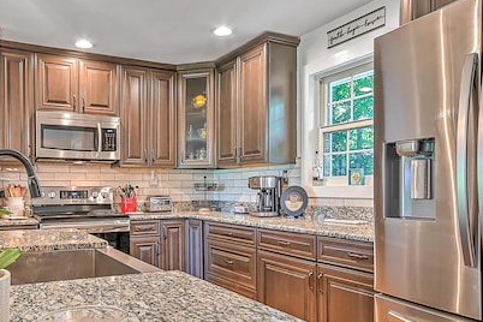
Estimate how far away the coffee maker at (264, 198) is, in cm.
378.7
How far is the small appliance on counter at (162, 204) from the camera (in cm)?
460.5
